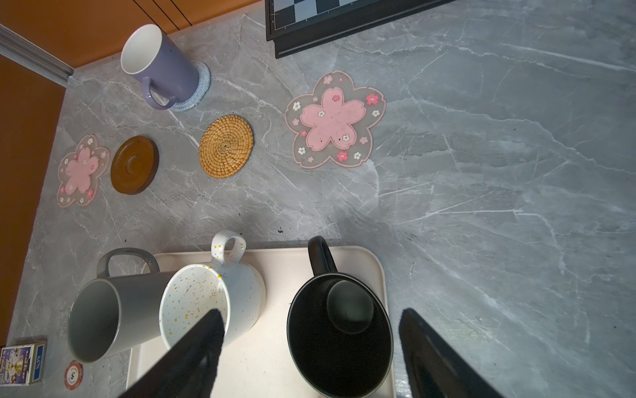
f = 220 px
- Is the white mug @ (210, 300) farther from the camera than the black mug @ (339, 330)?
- yes
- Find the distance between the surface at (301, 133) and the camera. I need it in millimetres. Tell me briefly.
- 350 mm from the camera.
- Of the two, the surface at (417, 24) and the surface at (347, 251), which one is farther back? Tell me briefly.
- The surface at (417, 24) is further away.
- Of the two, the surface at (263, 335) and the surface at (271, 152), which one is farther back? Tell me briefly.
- The surface at (271, 152) is the farther one.
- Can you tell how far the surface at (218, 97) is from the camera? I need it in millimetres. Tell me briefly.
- Approximately 418 mm.
